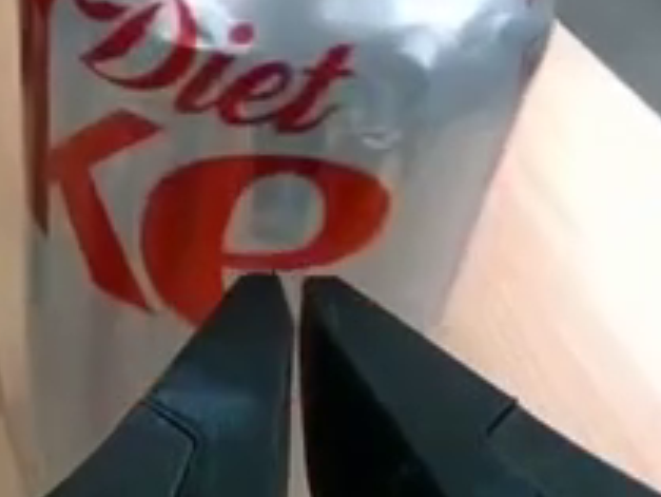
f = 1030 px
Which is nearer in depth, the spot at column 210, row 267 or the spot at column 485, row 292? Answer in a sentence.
Pretty sure it's the spot at column 210, row 267.
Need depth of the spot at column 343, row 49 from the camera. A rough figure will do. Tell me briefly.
11cm.
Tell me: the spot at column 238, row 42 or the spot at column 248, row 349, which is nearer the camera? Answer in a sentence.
The spot at column 248, row 349 is closer to the camera.
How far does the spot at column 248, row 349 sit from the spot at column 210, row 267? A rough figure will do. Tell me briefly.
~4cm
